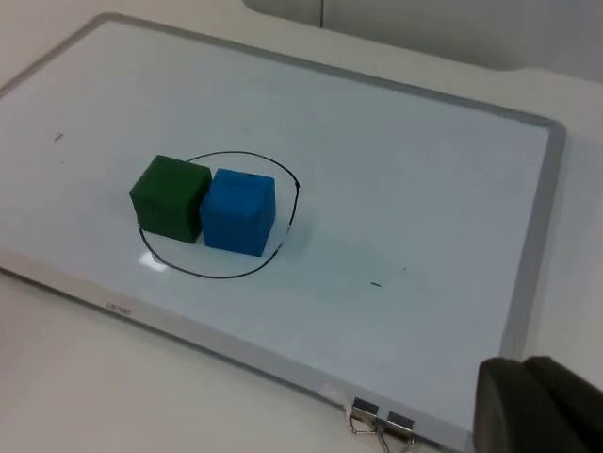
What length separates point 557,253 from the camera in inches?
19.99

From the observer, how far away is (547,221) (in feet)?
1.73

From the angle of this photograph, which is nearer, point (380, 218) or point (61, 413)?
point (61, 413)

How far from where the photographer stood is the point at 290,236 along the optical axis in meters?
0.51

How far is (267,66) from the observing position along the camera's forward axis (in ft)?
2.25

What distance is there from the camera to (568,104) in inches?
25.82

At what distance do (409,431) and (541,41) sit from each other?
519 mm

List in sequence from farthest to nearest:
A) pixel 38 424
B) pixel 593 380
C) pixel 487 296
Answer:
pixel 487 296 > pixel 593 380 > pixel 38 424

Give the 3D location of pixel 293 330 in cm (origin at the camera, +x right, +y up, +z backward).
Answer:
(-0.5, -6.8, -44.4)

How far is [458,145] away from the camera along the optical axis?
1.947 ft

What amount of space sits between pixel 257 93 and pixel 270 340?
32.2cm

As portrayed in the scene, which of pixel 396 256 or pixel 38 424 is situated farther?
pixel 396 256

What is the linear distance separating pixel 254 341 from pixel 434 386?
137 millimetres

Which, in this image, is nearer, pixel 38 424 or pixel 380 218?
pixel 38 424

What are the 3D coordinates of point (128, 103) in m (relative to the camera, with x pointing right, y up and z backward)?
(-0.188, 0.153, -0.633)

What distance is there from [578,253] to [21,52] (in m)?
0.66

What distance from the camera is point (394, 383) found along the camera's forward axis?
417 millimetres

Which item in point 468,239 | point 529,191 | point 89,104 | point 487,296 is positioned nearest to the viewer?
point 487,296

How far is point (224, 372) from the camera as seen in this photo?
426 millimetres

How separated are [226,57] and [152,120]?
143 millimetres

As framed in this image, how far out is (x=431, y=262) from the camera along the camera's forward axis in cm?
49.1

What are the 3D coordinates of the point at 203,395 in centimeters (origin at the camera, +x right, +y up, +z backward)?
(-7.0, -11.0, -41.4)

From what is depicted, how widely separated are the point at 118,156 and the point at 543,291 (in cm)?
41.4
